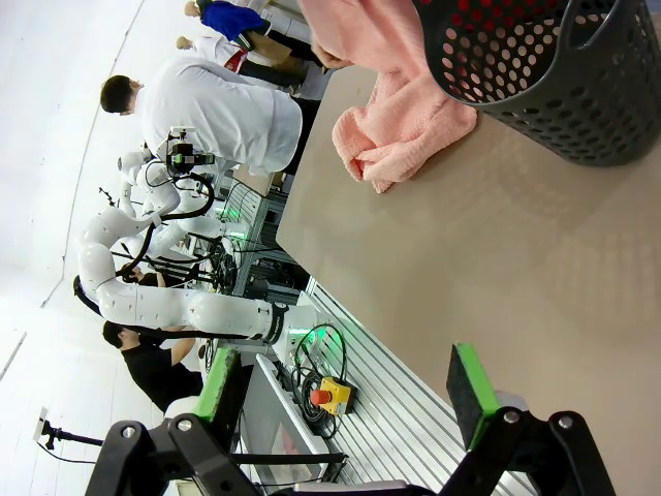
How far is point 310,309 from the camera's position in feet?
3.775

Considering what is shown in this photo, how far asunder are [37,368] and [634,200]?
362.6 cm

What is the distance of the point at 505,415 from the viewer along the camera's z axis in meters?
0.100

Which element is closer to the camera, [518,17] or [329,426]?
[518,17]

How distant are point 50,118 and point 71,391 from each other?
8.980ft

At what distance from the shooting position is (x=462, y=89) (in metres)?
0.343

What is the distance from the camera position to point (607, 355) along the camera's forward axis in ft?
0.986

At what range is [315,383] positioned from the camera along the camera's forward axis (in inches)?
42.10

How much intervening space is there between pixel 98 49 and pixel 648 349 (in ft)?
14.298

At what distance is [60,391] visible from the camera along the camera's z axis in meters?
2.296

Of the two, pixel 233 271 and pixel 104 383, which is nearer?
pixel 233 271

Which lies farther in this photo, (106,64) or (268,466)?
(106,64)

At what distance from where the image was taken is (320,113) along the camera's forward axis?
113.8 centimetres

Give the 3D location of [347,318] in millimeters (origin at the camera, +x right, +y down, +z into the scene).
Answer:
(43, 173, 1006)

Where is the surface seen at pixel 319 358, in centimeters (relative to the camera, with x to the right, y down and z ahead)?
(-3.6, 30.5, 107.7)

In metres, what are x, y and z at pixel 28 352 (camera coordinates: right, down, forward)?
(-2.677, 0.863, 2.431)

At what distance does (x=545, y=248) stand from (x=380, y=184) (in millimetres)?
363

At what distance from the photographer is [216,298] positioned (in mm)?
998

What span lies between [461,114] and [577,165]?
0.233m

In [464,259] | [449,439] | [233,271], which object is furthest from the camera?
[233,271]

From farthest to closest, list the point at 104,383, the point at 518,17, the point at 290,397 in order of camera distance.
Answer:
1. the point at 104,383
2. the point at 290,397
3. the point at 518,17

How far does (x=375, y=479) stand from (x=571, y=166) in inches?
29.72

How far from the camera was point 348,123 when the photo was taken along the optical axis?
0.740 m
